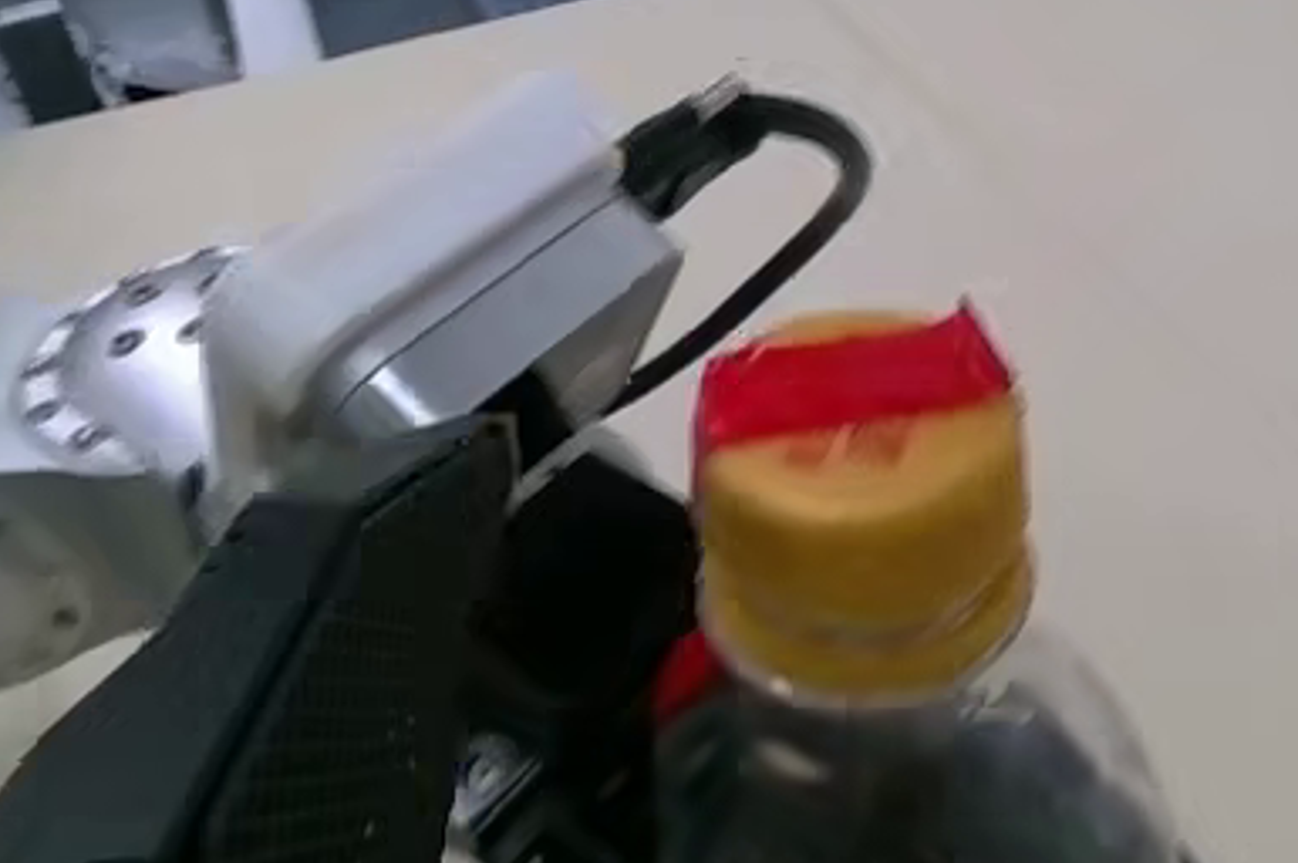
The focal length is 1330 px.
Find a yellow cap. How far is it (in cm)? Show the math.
Location: (861, 477)
Endpoints: (848, 316), (876, 706)
Size in the image = sqrt((876 - 848)^2 + (706 - 316)^2) = 391 px
Actual size: about 3.4 cm
Depth = focal length * actual size / size in the image = 1330 * 3.4 / 391 = 11.6 cm
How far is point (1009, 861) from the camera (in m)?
0.129
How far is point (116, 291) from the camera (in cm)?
22.7
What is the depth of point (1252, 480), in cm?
37.8
